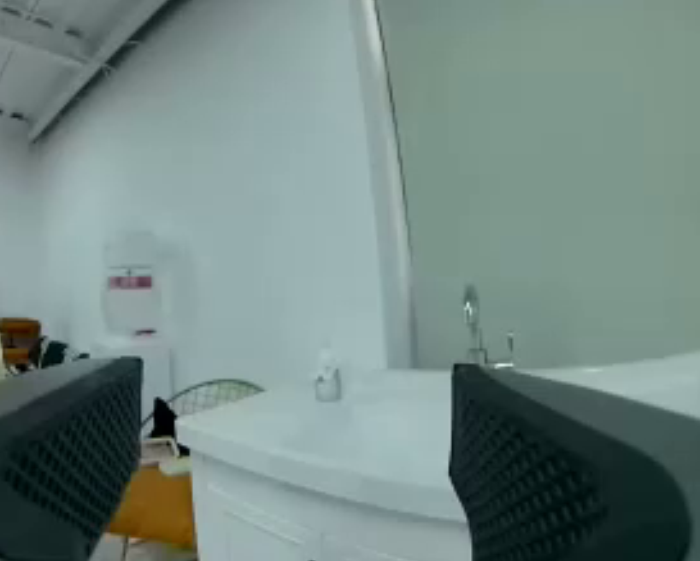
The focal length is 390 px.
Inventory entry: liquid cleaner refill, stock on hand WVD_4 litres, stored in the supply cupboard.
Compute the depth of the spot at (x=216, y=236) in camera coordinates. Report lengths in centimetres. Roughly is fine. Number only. 146
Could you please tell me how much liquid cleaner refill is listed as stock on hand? WVD_4 litres
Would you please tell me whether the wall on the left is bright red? No, the wall on the left is white.
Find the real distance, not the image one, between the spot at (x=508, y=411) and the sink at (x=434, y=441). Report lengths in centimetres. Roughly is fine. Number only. 70
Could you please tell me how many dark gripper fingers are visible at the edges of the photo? Two
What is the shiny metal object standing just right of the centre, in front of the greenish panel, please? A faucet
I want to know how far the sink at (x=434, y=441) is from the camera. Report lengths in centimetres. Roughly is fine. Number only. 71
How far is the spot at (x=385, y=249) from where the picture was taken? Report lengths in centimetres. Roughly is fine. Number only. 111
